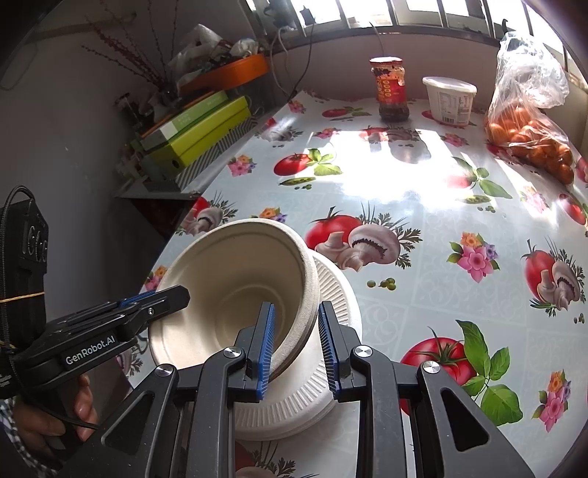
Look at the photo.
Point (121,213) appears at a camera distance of 81.6 cm.
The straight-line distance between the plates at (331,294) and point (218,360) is 11.3 cm.
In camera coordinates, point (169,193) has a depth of 48.9 cm.
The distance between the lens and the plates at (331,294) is 17.0 cm.
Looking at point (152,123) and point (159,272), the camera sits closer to point (159,272).
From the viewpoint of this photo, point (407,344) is 14.6 cm away.
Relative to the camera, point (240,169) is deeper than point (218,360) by 31.8 cm.
